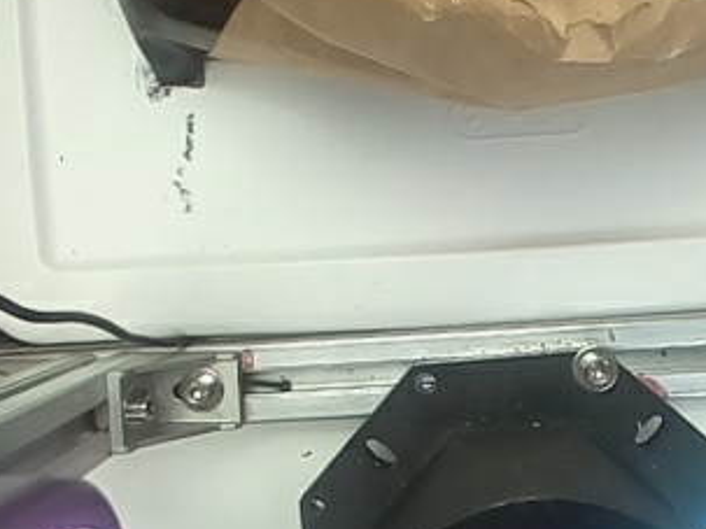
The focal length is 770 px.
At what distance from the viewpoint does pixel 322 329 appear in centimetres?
28.6

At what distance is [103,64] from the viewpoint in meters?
0.297

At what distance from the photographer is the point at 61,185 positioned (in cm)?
29.6

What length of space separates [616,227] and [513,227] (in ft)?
0.123

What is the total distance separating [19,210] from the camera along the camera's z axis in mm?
297

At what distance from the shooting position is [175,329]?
291mm

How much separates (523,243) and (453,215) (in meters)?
0.028

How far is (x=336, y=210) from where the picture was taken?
287 millimetres

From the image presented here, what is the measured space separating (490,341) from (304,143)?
3.96 inches

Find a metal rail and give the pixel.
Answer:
[385,371]

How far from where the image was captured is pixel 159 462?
0.290m

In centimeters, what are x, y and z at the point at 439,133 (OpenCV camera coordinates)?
(3.2, -4.8, 28.4)

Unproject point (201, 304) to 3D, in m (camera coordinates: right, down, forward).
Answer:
(-0.057, 0.015, 0.290)

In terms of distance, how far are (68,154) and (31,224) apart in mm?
30

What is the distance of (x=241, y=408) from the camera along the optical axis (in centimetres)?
28.3
